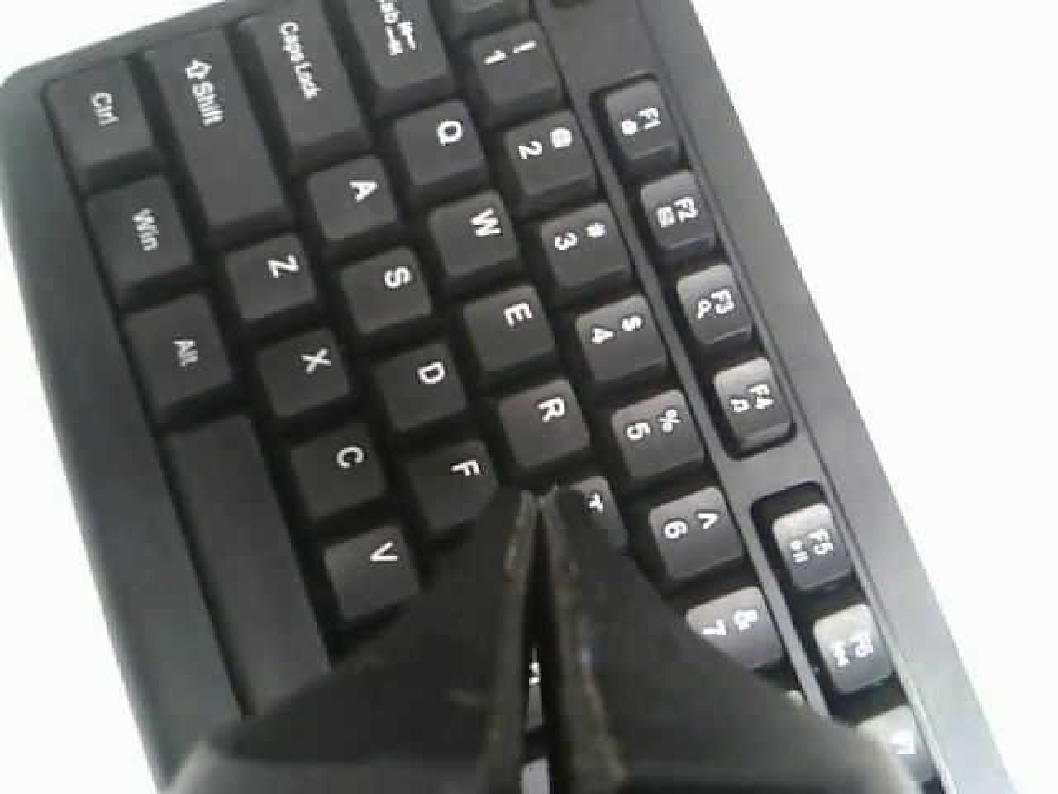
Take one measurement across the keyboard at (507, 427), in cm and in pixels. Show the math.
Real size ≈ 14.2 cm
Edge pixels: (89, 547), (824, 337)
Size in pixels = √((824 - 89)² + (547 - 337)²) = 764 px
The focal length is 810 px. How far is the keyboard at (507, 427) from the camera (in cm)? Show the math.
Distance from the camera = focal length · real size / size in pixels = 810 · 14.2 / 764 = 15.1 cm
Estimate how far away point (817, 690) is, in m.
0.147
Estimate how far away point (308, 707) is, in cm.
6.1
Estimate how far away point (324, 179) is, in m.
0.152
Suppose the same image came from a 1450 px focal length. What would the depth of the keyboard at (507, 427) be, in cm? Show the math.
Distance from the camera = focal length · real size / size in pixels = 1450 · 14.2 / 764 = 27.0 cm
